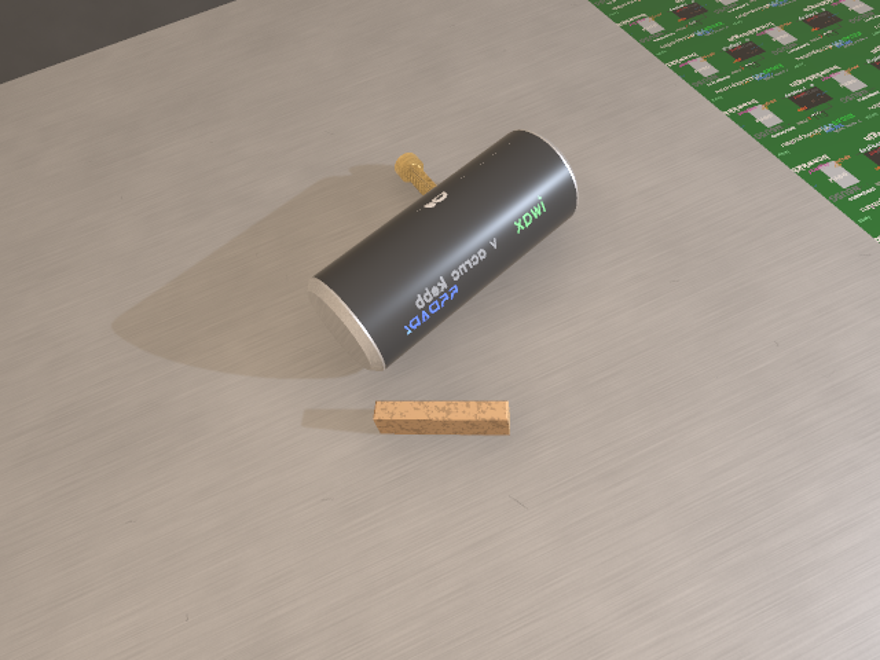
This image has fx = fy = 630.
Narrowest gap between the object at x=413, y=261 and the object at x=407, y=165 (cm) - 2 cm
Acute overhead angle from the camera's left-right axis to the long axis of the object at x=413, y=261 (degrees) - 42 degrees
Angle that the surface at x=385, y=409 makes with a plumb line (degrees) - 88 degrees
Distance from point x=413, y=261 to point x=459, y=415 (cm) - 7 cm
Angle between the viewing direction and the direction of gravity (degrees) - 35 degrees
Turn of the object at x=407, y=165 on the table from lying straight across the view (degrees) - 60 degrees
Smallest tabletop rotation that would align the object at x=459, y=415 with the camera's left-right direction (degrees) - 5 degrees
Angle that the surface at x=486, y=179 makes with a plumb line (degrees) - 84 degrees
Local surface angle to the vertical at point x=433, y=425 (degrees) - 1 degree
